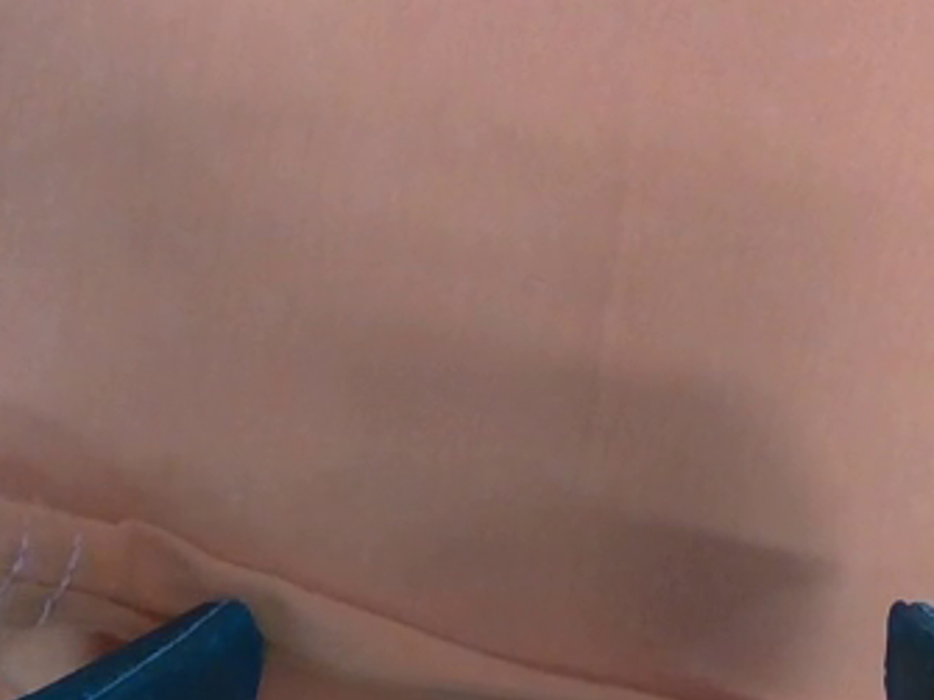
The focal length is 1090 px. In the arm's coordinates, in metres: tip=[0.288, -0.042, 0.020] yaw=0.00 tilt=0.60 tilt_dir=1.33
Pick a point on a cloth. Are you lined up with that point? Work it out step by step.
Cloth: at (469, 216)
Going straight down, the gripper lands at: (556, 595)
Error right in the image ≈ -0.011 m
Error up in the image ≈ 0.054 m
Image right, in the arm's axes = (cos(yaw), sin(yaw)) = (cos(0.00), sin(0.00)) = (1.000, 0.000)
Image up, in the arm's axes = (-sin(yaw), cos(yaw)) = (0.000, 1.000)
Move = error right * image right + error up * image up = -0.011 * (1.000, 0.000) + 0.054 * (0.000, 1.000) = (-0.011, 0.054) m
Target = tip + move = (0.288, -0.042) + (-0.011, 0.054) = (0.277, 0.012) m
Distance to move = sqrt((-0.011)^2 + 0.054^2) = 0.055 m
Lined up (within 0.02 m)? 0.055 >= 0.02, so no
